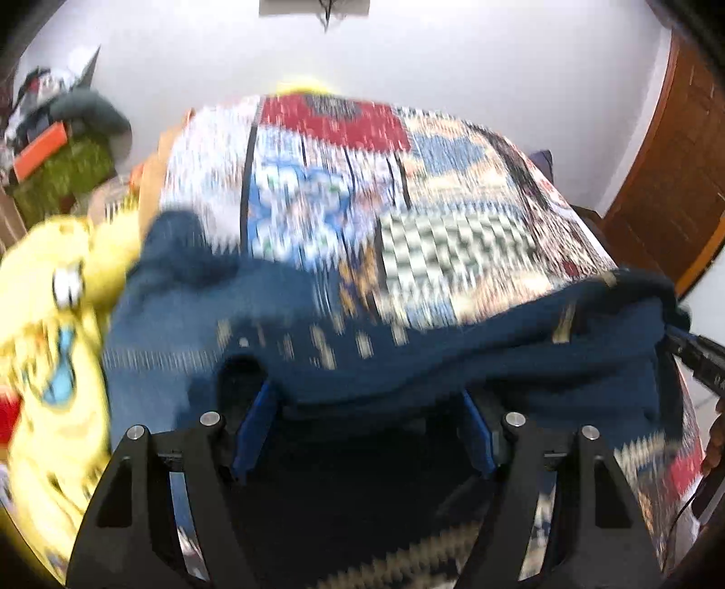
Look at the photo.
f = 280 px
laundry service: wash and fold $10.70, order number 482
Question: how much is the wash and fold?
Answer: $10.70

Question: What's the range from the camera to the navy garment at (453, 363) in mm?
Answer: Looks like 110 mm.

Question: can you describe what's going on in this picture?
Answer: a black two-fingered gripper is up close to a dark navy piece of fabric that's stretched across the middle of the view. behind it there's a busy patchwork-print cloth, with some blue fabric and a yellow cloth off to the left. the background has a pale wall and a brown door.

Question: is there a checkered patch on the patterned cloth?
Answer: yes, there is

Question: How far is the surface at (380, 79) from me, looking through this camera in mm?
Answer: Its depth is about 870 mm.

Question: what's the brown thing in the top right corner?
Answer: a wooden door

